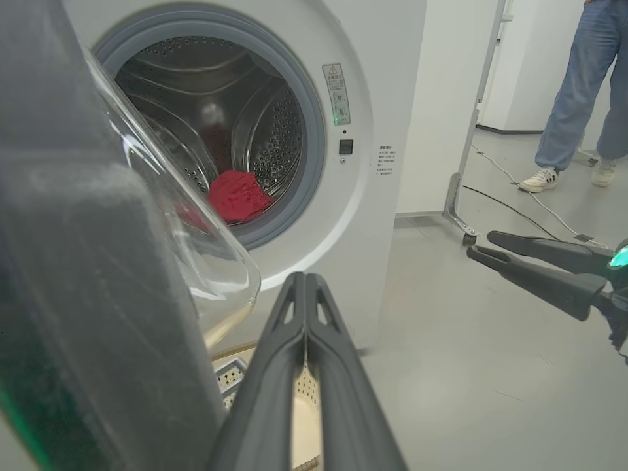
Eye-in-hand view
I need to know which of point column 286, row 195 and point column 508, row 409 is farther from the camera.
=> point column 508, row 409
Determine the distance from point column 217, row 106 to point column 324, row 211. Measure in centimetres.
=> 38.1 centimetres
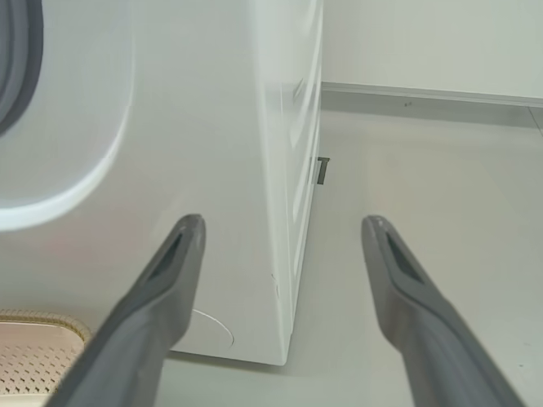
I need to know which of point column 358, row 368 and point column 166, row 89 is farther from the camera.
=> point column 358, row 368
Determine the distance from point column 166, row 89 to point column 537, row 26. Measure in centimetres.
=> 72.3 centimetres
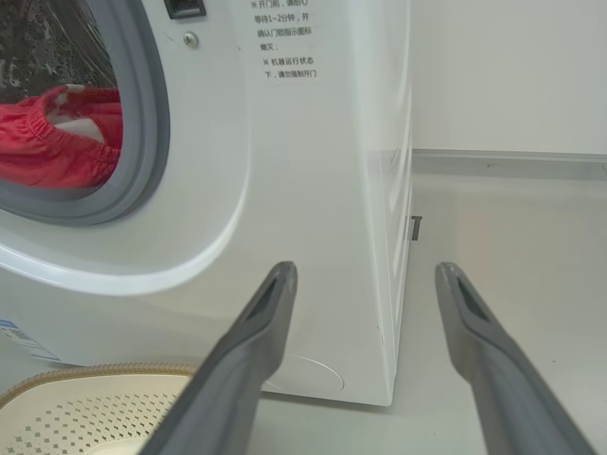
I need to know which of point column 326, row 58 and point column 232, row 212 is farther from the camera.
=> point column 232, row 212
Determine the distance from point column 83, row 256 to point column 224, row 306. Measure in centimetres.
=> 15.8 centimetres
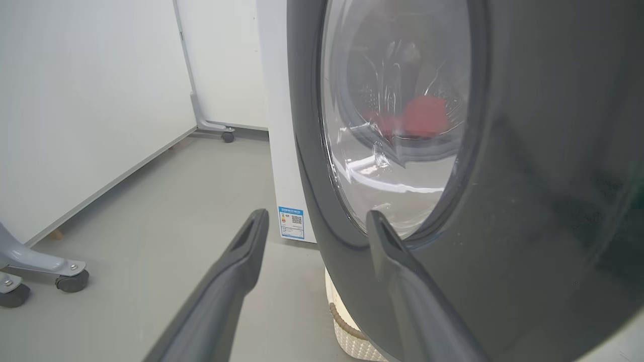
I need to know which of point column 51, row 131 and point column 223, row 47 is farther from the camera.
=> point column 223, row 47
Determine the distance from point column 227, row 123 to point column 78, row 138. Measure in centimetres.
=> 54.1 centimetres
